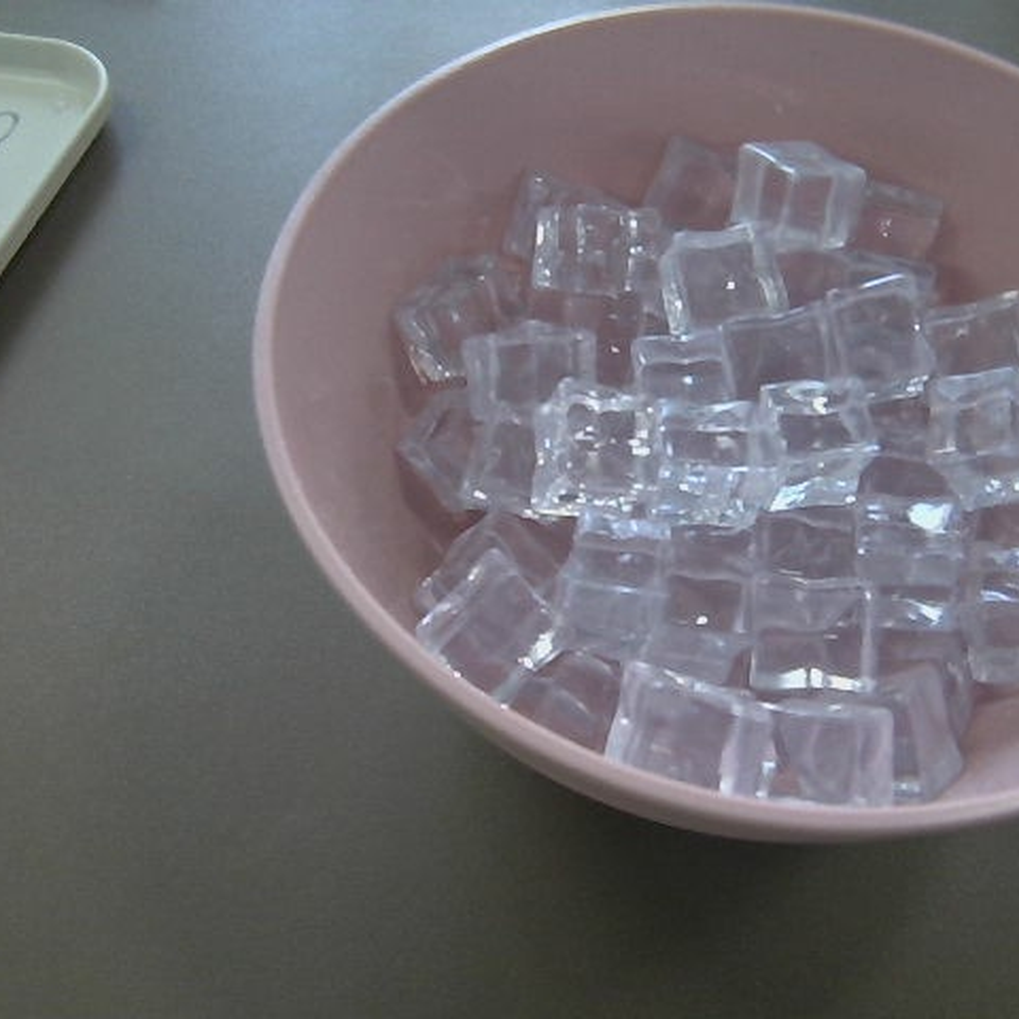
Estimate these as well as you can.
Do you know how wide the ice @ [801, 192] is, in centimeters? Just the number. 3.6
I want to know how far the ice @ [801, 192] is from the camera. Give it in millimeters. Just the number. 278
